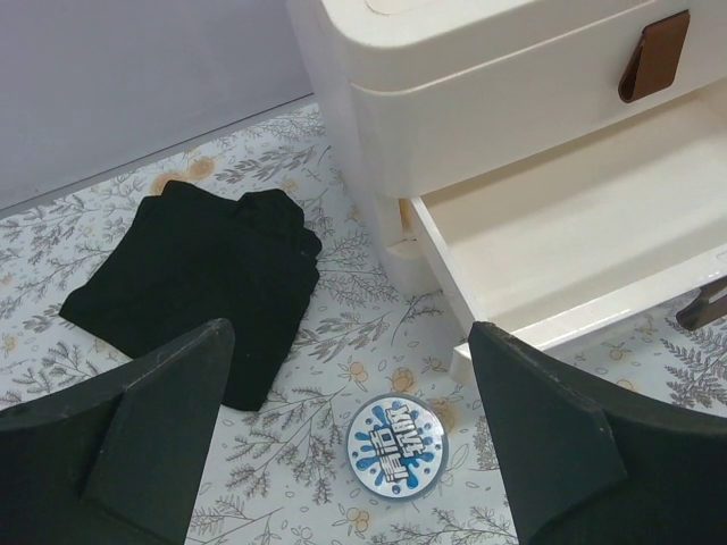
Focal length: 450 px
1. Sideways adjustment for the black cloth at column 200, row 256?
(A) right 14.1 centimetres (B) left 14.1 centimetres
B
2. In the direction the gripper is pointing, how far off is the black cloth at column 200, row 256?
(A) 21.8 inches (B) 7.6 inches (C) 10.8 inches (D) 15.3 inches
B
